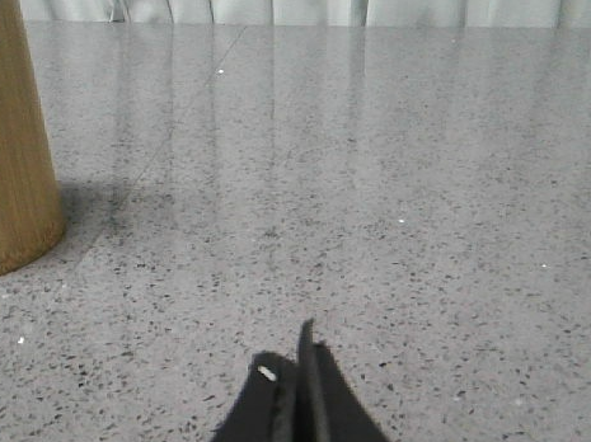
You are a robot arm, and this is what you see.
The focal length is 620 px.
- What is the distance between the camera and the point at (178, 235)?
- 30 centimetres
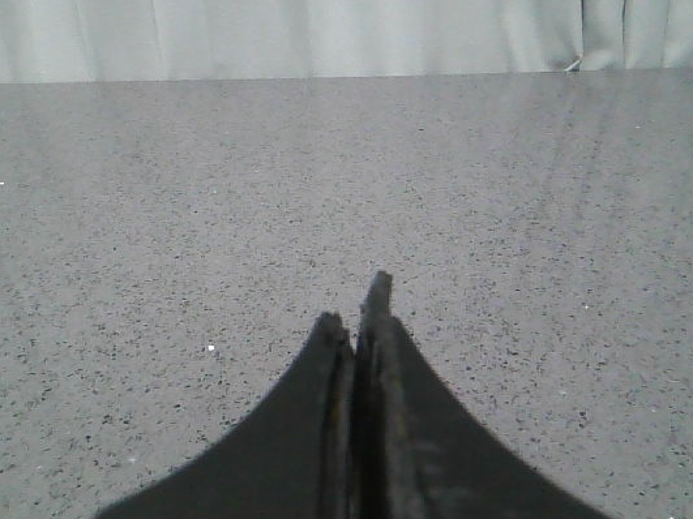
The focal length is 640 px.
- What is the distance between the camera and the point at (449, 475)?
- 7 centimetres
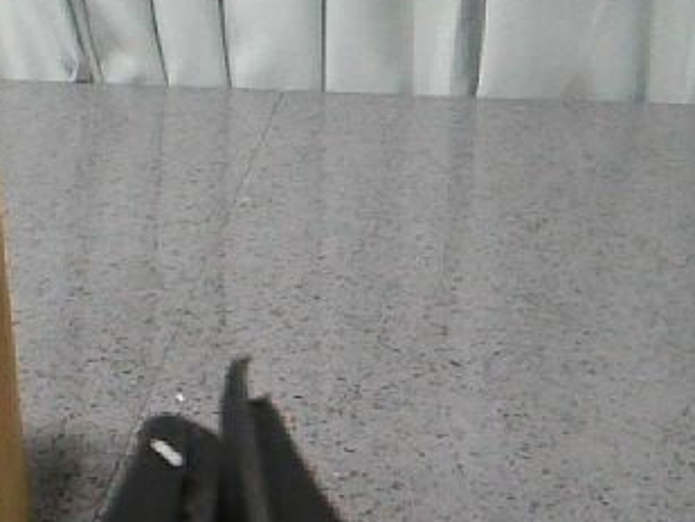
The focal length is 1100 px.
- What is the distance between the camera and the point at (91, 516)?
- 39 centimetres
